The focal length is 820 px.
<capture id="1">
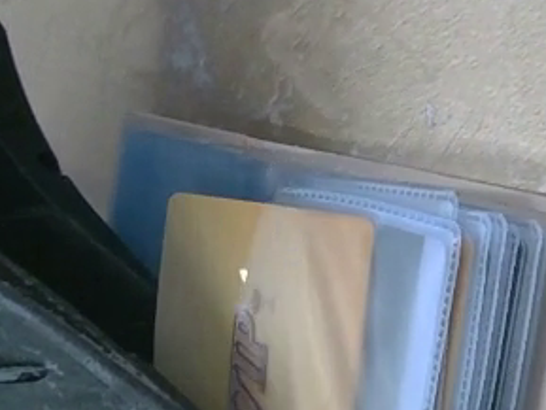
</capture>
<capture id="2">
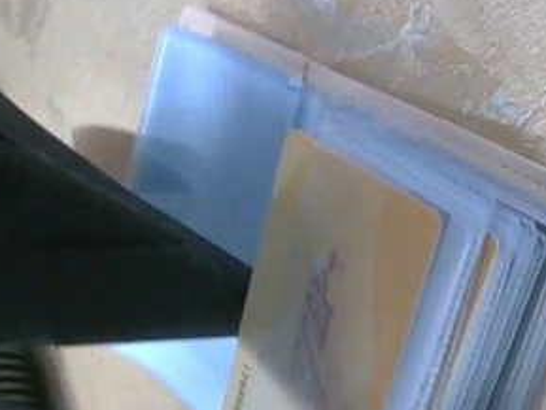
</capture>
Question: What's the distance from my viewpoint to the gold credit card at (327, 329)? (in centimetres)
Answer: 16.7

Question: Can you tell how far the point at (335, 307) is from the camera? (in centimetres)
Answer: 16.6

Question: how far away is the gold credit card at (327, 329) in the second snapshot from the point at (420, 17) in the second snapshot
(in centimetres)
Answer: 6.8

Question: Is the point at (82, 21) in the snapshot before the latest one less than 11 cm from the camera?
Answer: No.

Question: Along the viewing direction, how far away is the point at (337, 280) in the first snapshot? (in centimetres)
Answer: 16.2

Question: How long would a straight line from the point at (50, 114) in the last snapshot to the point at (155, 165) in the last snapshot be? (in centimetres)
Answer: 10.1

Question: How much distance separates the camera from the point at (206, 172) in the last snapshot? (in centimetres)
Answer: 22.1

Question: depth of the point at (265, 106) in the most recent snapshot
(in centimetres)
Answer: 20.7

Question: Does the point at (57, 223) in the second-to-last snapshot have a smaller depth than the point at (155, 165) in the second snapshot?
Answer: Yes.

